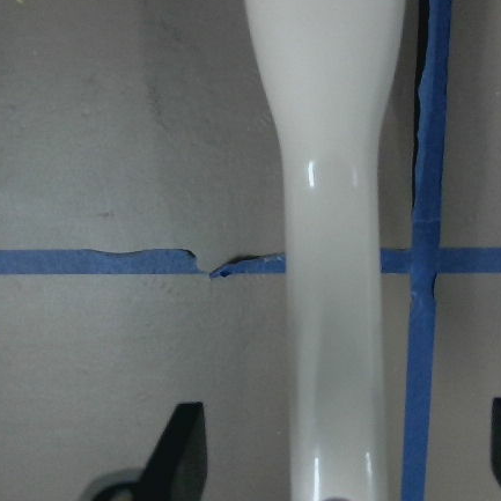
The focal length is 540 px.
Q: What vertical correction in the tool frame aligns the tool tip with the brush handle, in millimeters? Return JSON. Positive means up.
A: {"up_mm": 110}
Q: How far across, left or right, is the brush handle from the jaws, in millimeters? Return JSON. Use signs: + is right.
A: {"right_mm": -8}
